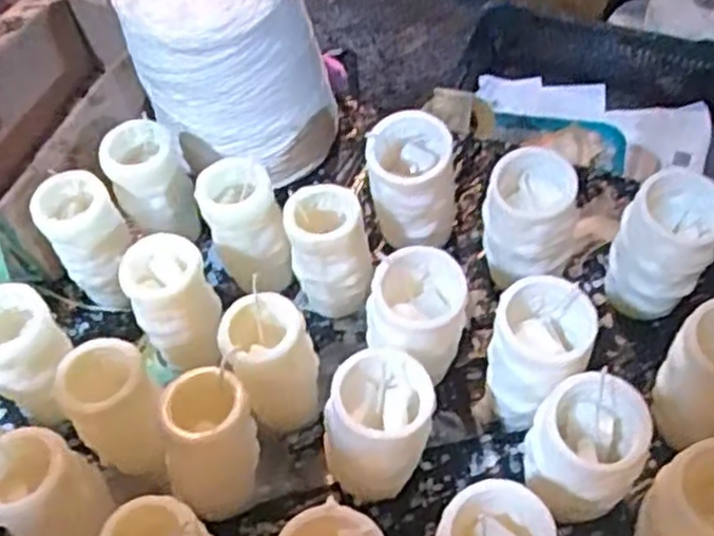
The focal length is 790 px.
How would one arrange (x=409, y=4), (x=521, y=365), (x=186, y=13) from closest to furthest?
(x=521, y=365), (x=186, y=13), (x=409, y=4)

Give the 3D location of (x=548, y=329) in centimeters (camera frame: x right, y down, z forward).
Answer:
(12.3, 3.9, 50.0)

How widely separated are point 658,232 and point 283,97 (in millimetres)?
281

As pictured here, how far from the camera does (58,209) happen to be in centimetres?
55.7

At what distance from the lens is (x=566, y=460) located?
435mm

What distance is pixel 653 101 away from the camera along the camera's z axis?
4.966 ft

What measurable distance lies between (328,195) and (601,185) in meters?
0.25

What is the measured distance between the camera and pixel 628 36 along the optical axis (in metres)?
1.47

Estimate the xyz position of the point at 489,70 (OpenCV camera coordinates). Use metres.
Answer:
(0.269, -0.400, 1.588)

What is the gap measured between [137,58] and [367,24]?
4.450 ft

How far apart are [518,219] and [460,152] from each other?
0.17 metres

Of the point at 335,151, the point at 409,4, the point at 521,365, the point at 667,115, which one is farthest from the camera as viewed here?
the point at 409,4

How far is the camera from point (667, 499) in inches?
16.84

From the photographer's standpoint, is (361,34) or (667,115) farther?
(361,34)

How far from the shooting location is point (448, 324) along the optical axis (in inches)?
19.20

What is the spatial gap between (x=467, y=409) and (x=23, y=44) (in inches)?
19.01

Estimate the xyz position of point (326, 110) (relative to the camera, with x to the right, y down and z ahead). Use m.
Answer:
(-0.025, -0.129, 0.648)

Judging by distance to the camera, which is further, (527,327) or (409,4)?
(409,4)

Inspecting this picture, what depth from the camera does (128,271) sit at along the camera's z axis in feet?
1.69

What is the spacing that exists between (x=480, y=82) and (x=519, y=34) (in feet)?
0.41

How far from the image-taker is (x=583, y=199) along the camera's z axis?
646mm

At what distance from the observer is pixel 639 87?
59.60 inches

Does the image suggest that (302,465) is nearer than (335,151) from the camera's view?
Yes
